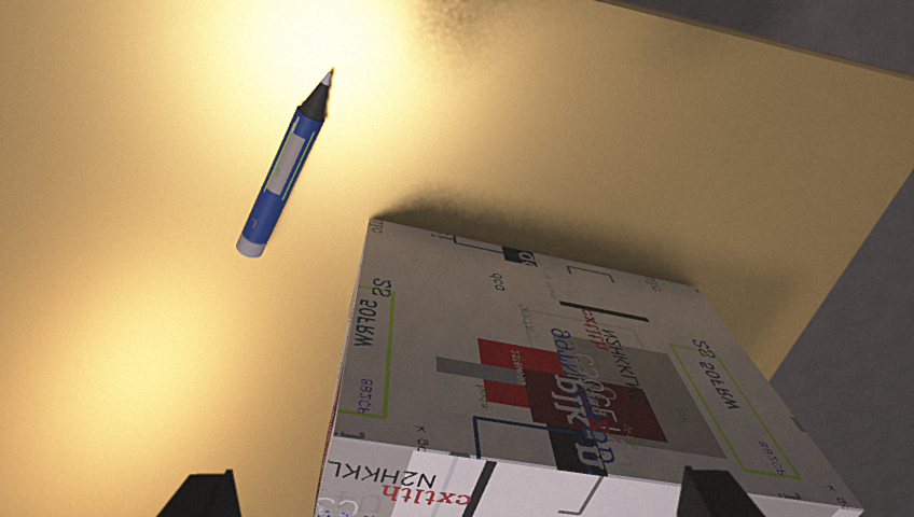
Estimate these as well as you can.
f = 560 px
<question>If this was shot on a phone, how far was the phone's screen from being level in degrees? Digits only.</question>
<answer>31</answer>
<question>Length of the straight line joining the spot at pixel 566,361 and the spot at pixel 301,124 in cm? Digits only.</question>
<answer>18.6</answer>
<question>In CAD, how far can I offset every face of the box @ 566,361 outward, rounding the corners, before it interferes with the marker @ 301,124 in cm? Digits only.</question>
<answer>4.8</answer>
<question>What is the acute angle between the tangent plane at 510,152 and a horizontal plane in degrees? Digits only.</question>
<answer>0</answer>
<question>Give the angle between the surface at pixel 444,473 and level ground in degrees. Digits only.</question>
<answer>0</answer>
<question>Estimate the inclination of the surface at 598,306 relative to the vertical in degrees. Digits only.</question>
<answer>0</answer>
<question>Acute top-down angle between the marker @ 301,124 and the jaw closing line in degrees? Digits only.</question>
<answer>59</answer>
